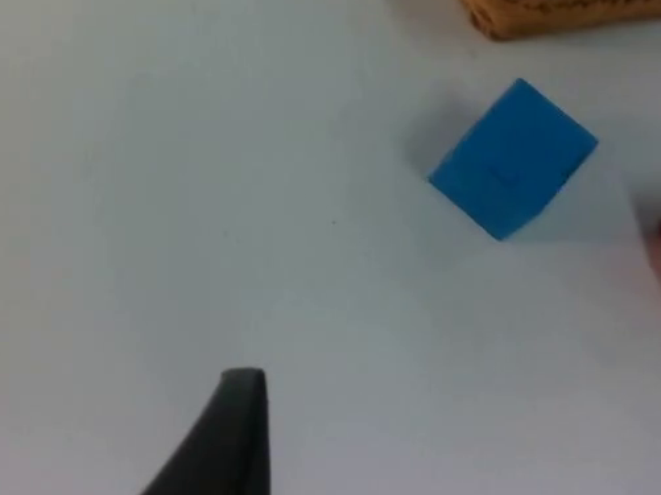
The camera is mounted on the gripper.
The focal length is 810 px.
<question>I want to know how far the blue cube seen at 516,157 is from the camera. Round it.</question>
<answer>Estimated at 0.37 meters.</answer>
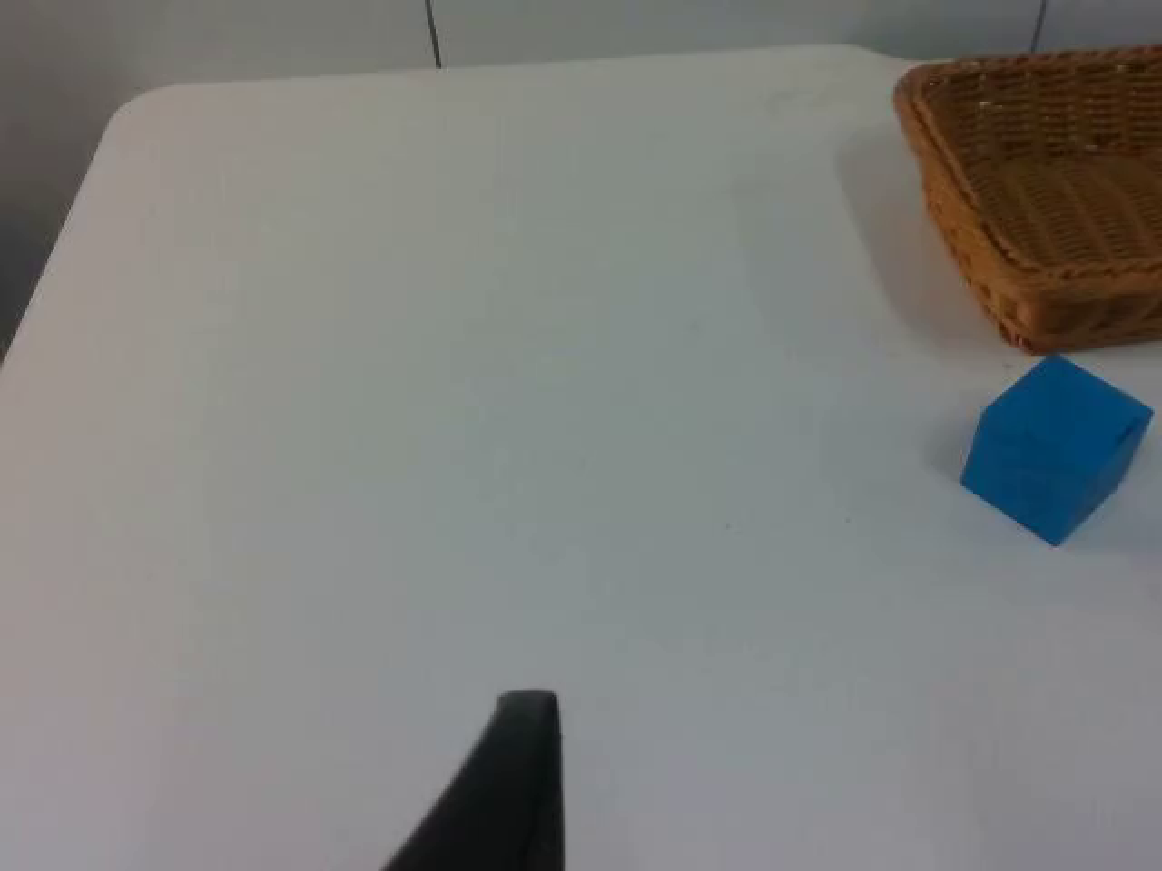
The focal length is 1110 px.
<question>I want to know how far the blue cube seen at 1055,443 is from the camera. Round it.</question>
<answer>Estimated at 0.44 meters.</answer>
